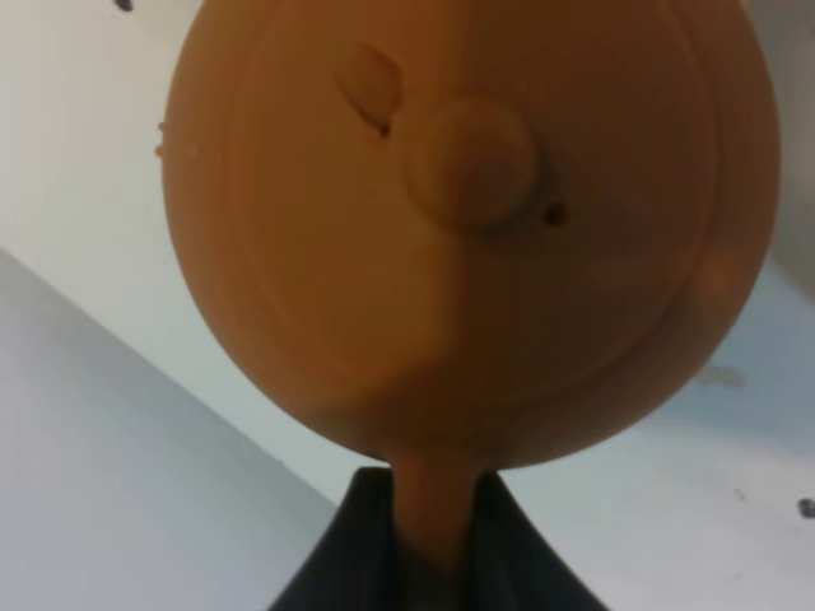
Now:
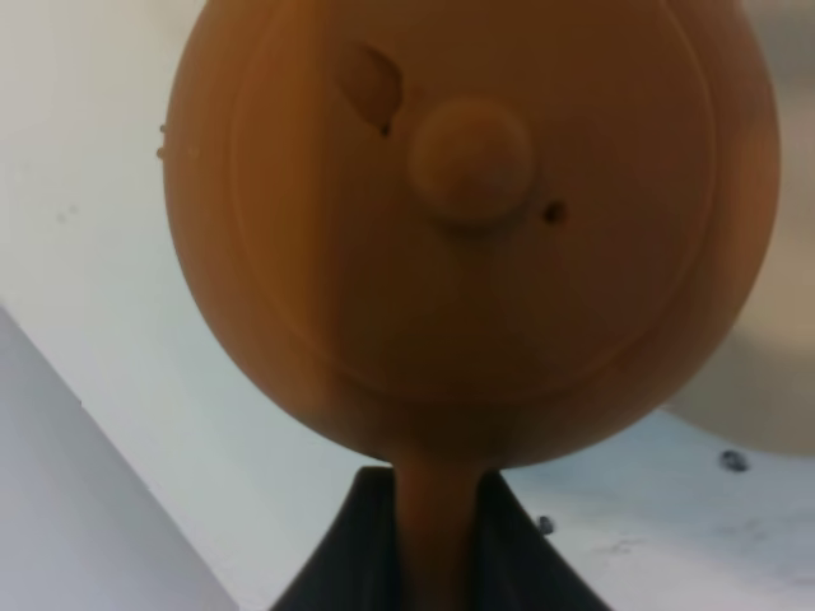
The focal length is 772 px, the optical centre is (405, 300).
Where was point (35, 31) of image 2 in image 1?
[126, 145]
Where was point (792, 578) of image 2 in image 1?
out of view
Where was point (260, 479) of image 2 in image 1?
hidden
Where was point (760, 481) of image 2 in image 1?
out of view
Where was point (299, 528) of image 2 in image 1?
hidden
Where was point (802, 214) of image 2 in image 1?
out of view
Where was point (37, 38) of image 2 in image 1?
[131, 152]
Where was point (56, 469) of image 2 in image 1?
[288, 534]
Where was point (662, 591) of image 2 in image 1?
out of view
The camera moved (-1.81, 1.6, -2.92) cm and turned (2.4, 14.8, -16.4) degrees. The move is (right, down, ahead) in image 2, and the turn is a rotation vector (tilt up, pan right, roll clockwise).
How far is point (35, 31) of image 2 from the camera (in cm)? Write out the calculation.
Match in image 1: (126, 145)
Lens distortion: small
Without the rotation = (126, 145) rotated by (-2.4, -14.8, 16.4) degrees = (-60, 48)
Disparity in x = -60 - 35 = -95 px
Pixels from centre = -60 - 405 = -465 px
Depth = (focal length * move right - pixels from centre * move ahead) / disparity = (772 * (-1.81) - (-465) * (-2.92)) / (-95) = (-1397.32 - 1357.8) / (-95) = -2755.12 / (-95) = 29.0 cm
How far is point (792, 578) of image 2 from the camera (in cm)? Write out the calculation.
Match in image 1: out of view, so can't triangulate
Depth by eye: about 24.4 cm
